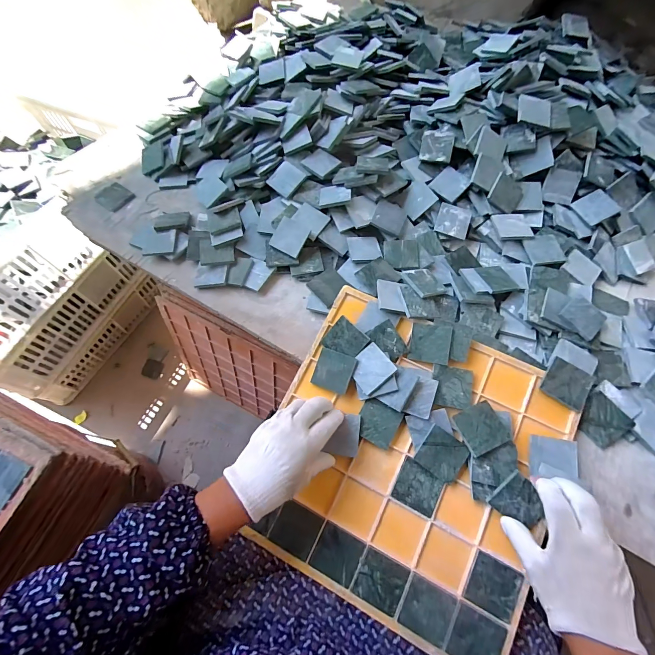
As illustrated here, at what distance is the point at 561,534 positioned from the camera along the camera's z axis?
11.70 inches

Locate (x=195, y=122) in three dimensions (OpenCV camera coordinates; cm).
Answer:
(-24.9, -38.6, 62.6)

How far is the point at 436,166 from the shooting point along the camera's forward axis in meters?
0.54

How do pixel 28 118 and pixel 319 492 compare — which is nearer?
pixel 319 492

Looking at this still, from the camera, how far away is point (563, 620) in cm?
27.7

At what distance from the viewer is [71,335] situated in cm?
75.5

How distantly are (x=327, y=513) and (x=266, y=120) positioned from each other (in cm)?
57.9

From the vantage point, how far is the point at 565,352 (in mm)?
430

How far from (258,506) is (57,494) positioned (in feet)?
0.94

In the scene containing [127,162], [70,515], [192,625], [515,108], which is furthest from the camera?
[127,162]

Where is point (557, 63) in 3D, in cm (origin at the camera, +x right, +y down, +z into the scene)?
(37.4, -42.8, 54.0)

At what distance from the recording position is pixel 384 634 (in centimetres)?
35.3

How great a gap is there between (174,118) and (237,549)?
69.9 cm

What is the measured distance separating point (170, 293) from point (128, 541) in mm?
446

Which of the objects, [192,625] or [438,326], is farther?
[438,326]

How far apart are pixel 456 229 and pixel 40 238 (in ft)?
2.37

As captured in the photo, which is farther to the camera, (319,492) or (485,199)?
(485,199)

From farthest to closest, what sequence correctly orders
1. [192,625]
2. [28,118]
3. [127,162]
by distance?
[28,118], [127,162], [192,625]

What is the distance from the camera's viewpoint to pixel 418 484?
0.39 m

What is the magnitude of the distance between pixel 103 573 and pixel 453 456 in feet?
1.16

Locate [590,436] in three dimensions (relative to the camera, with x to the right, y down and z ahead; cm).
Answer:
(31.6, 13.1, 39.9)

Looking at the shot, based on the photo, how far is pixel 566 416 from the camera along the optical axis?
392 mm

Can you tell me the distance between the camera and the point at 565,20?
622mm
